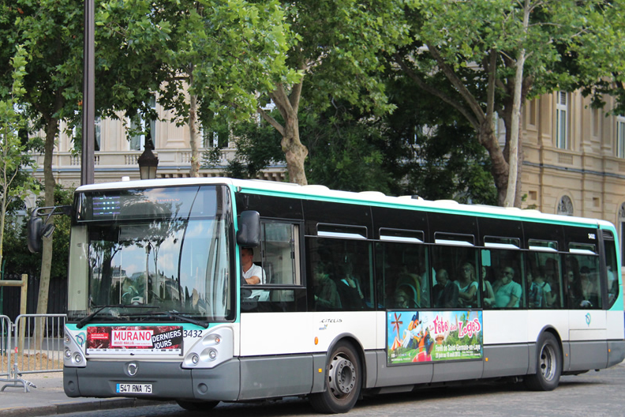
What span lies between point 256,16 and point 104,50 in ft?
11.3

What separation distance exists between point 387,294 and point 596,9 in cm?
1680

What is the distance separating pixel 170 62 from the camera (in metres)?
18.1

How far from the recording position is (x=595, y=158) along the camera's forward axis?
131ft

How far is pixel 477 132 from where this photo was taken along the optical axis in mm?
29699

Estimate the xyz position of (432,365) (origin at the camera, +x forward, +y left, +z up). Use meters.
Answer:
(13.96, -1.66, -2.17)

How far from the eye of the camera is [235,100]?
1780cm

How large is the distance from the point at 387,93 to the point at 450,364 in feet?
54.8

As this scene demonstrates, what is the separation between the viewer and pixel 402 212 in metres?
13.8

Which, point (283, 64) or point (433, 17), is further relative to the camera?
point (433, 17)

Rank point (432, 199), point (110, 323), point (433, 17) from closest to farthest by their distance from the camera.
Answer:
1. point (110, 323)
2. point (433, 17)
3. point (432, 199)

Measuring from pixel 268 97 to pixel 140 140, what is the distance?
53.6 ft

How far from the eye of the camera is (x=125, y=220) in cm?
1139

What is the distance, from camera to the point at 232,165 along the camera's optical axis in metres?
29.9

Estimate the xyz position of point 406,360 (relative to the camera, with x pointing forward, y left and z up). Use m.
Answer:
(13.46, -1.26, -2.03)

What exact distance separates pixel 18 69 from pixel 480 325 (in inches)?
364

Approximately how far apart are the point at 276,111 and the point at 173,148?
10.1m

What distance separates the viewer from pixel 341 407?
484 inches

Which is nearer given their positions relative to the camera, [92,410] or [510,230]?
[92,410]

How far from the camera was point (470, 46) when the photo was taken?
2567 centimetres

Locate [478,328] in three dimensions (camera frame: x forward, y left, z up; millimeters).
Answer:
(14838, -2440, -1768)

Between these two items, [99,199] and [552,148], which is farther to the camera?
[552,148]

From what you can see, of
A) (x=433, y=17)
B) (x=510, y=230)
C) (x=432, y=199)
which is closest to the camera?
(x=510, y=230)
